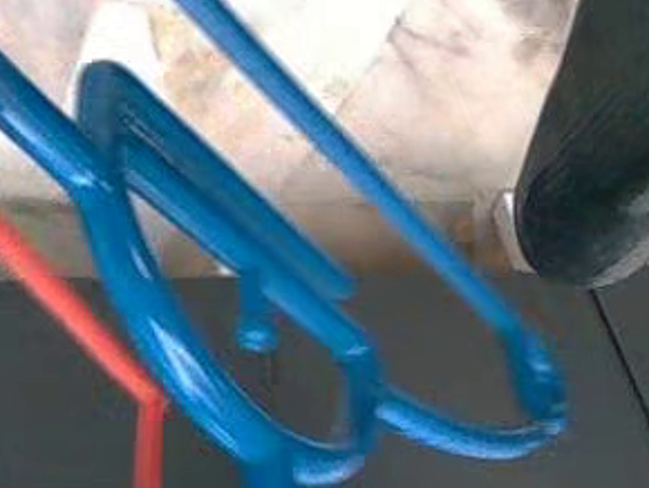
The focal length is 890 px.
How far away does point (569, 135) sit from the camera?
0.093 metres

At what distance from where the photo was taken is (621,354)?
994 mm

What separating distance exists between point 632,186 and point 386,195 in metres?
0.185

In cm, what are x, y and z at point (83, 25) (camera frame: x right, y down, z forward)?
(-25.1, -22.7, 92.7)

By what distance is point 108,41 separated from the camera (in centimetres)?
95.0

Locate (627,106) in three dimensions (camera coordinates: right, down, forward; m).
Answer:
(0.026, -0.012, 0.080)

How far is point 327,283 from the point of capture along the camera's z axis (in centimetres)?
16.3

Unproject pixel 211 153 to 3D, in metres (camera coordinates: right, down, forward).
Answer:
(-0.018, -0.015, 0.145)

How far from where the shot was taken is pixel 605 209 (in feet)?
0.293

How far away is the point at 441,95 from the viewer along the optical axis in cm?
109.8

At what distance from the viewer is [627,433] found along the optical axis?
924 millimetres

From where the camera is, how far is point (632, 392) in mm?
960

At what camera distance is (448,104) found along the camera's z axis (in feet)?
3.653

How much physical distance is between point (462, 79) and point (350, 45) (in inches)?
6.00
